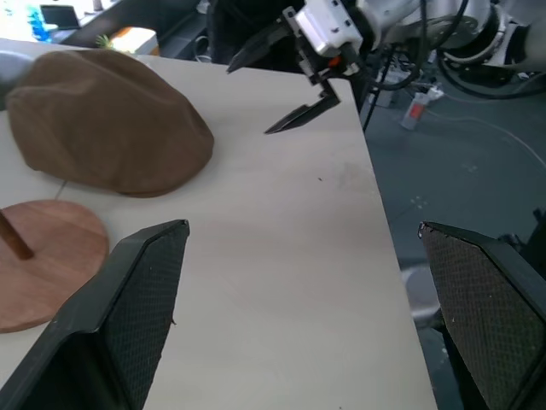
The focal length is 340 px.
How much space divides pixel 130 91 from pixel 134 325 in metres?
0.393

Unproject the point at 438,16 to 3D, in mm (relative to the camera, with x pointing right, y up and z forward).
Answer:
(171, 194, 339)

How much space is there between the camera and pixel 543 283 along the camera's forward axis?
0.207ft

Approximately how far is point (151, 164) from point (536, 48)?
0.431m

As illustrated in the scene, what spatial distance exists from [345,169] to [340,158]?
0.92 inches

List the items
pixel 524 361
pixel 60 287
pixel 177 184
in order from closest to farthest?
pixel 524 361
pixel 60 287
pixel 177 184

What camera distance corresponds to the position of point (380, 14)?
1.066 ft

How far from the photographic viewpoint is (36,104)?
376 mm

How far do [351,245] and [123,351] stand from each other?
348mm

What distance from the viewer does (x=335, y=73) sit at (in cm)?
33.8

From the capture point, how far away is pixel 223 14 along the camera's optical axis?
0.821 m

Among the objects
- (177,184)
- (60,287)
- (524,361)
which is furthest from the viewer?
(177,184)

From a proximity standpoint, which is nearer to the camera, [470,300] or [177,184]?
[470,300]

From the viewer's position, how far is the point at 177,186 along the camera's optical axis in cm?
42.1

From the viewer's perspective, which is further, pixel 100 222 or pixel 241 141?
pixel 241 141

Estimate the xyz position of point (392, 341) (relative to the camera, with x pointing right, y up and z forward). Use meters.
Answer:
(0.116, -0.127, 0.319)

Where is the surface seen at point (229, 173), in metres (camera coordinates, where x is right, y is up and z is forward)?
(-0.054, 0.044, 0.445)

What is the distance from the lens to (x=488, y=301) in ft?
0.236

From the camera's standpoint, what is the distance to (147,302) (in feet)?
0.237

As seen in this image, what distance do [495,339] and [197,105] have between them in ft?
1.731

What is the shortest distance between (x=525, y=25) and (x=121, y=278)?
0.467 metres

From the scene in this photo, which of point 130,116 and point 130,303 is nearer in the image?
point 130,303

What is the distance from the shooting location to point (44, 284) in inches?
12.01
